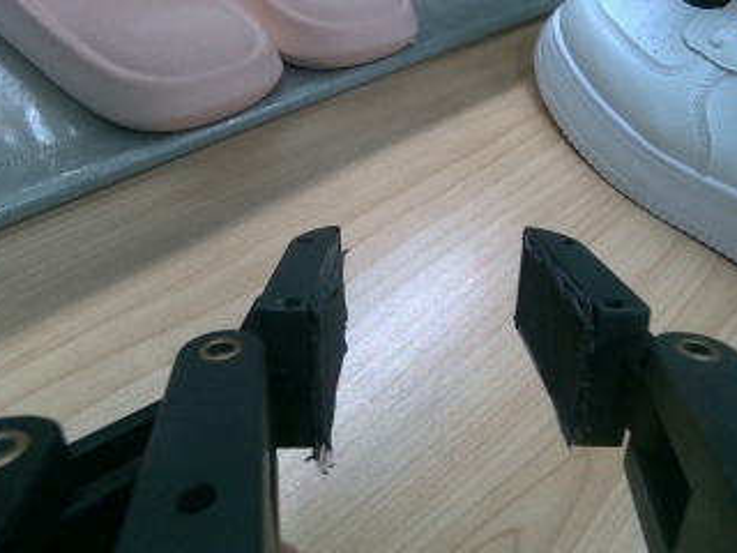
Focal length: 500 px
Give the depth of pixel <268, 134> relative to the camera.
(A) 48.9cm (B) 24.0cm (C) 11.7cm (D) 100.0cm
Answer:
(B) 24.0cm
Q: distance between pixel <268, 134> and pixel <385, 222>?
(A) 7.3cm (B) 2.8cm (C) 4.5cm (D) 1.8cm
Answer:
(A) 7.3cm
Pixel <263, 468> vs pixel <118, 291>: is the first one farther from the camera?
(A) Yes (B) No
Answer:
(B) No
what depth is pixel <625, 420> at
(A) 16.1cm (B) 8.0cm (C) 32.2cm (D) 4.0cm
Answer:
(B) 8.0cm
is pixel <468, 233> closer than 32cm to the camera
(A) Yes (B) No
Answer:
(A) Yes
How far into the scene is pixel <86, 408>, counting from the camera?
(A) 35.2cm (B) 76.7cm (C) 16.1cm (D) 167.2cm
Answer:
(C) 16.1cm
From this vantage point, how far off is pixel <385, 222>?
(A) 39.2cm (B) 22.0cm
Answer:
(B) 22.0cm
